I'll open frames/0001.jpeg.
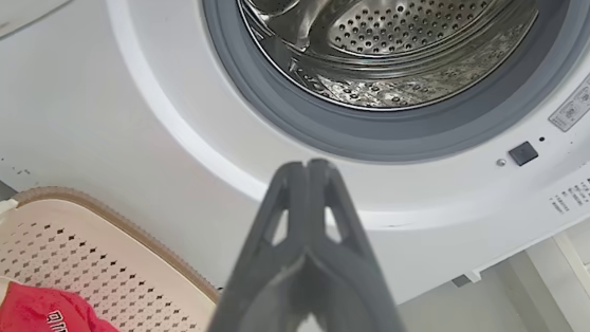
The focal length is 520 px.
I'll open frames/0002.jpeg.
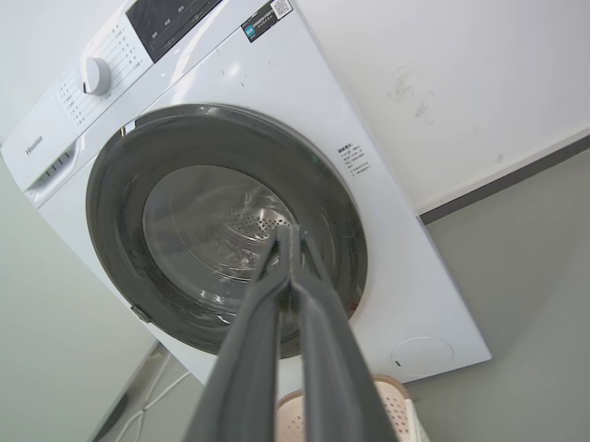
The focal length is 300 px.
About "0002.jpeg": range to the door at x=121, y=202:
50.5 cm
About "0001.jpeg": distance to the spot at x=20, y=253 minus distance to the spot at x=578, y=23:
11.0 cm
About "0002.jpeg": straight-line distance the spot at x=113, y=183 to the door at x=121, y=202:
3.9 cm
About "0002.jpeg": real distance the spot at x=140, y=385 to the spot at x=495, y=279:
143.3 cm
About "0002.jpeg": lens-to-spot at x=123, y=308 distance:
136.4 cm
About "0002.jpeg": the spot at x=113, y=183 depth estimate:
48.0 cm
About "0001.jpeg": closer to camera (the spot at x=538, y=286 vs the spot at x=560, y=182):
The spot at x=560, y=182
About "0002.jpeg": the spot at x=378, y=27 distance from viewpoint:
86.0 cm
